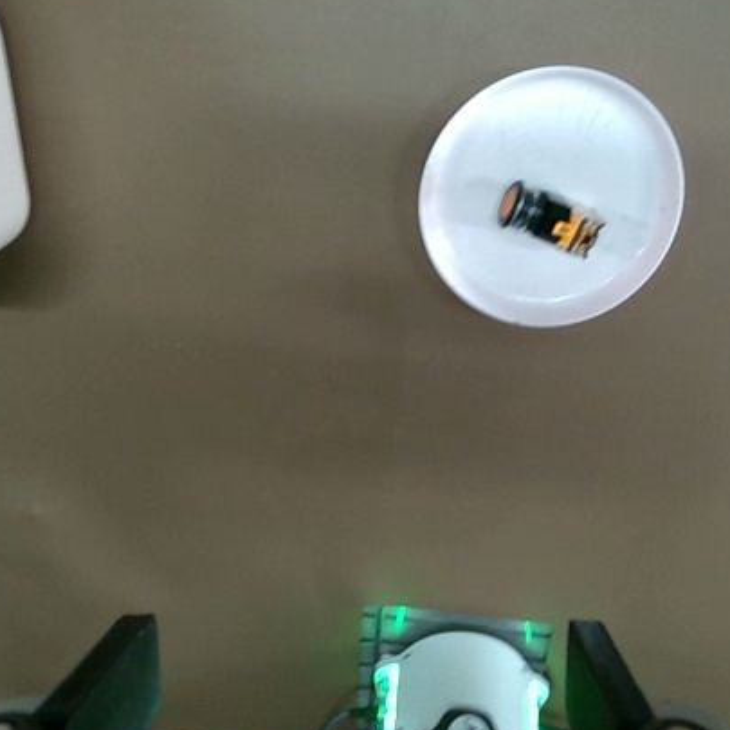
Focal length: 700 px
Operator: How wide does the plate measure? Tell me briefly.
Robot: The breadth of the plate is about 19 cm.
Operator: Need depth of the plate from the camera. Tell me briefly.
Robot: The z-distance from the camera to the plate is 49 cm.
